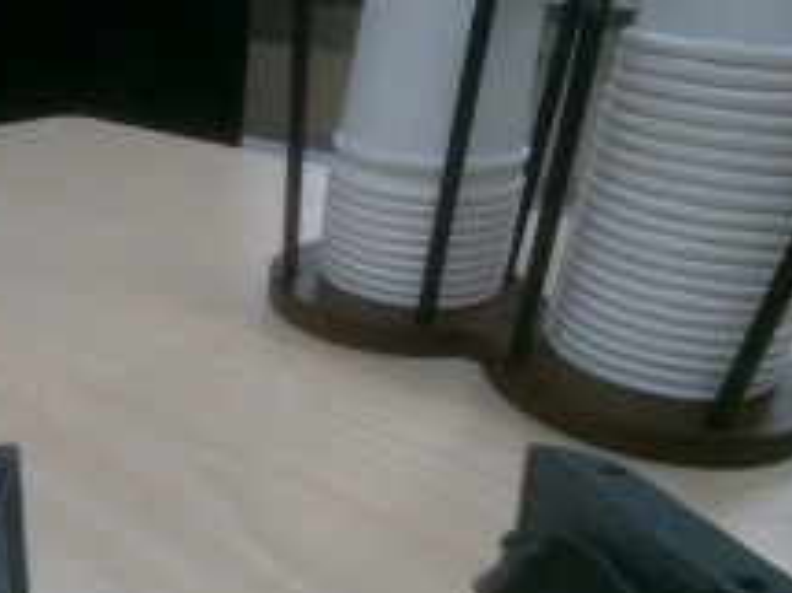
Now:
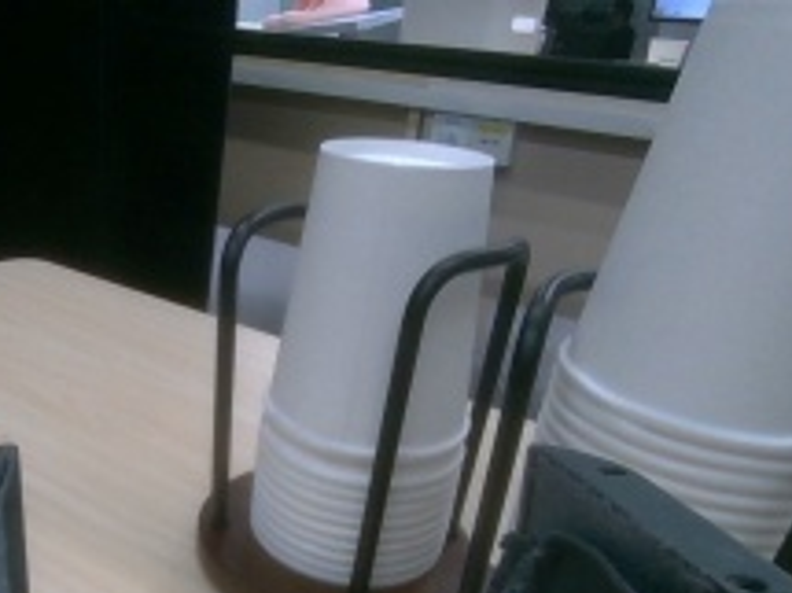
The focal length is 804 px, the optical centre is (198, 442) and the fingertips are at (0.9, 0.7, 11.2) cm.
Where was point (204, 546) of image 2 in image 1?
[277, 288]
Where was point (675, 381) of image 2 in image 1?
[737, 7]
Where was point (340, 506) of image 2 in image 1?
[410, 223]
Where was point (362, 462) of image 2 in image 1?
[432, 174]
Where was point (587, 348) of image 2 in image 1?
[651, 15]
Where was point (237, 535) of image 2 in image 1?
[308, 279]
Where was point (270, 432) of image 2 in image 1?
[342, 166]
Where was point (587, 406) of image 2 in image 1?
[653, 60]
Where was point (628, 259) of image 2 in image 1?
out of view
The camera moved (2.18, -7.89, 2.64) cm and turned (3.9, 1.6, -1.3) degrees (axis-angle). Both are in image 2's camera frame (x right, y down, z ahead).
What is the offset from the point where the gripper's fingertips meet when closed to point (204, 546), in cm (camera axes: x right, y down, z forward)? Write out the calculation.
In image 1: (277, 288)
Lens distortion: small
Without the rotation = (277, 288) rotated by (-3.9, -1.6, 1.3) degrees = (256, 346)
Shift in y = 346 - 546 = -200 px
Pixels from centre = 346 - 442 = -96 px
Depth = (focal length * move down - pixels from centre * move ahead) / shift = (804 * (-7.89) - (-96) * 2.64) / (-200) = (-6343.56 - (-253.44)) / (-200) = -6090.12 / (-200) = 30.5 cm
Right of the camera = (x - centre x) * depth / focal length = (204 - 198) * 30.5 / 804 = 0.2 cm
Down from the camera = (y - centre y) * depth / focal length = (546 - 442) * 30.5 / 804 = 3.9 cm
Offset = (right, down, depth) - fingertips = (0.2, 3.9, 30.5) - (0.9, 0.7, 11.2) = (-0.7, 3.2, 19.3) cm
Would the fingertips close on that exact spot? no
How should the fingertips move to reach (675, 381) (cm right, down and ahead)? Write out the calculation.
In image 1: (737, 7)
Lens distortion: small
Without the rotation = (737, 7) rotated by (-3.9, -1.6, 1.3) degrees = (697, 94)
Shift in y = 94 - 381 = -287 px
Pixels from centre = 94 - 442 = -348 px
Depth = (focal length * move down - pixels from centre * move ahead) / shift = (804 * (-7.89) - (-348) * 2.64) / (-287) = (-6343.56 - (-918.72)) / (-287) = -5424.84 / (-287) = 18.9 cm
Right of the camera = (x - centre x) * depth / focal length = (675 - 198) * 18.9 / 804 = 11.2 cm
Down from the camera = (y - centre y) * depth / focal length = (381 - 442) * 18.9 / 804 = -1.4 cm
Offset = (right, down, depth) - fingertips = (11.2, -1.4, 18.9) - (0.9, 0.7, 11.2) = (10.3, -2.1, 7.7) cm
Would the fingertips close on that exact spot? no
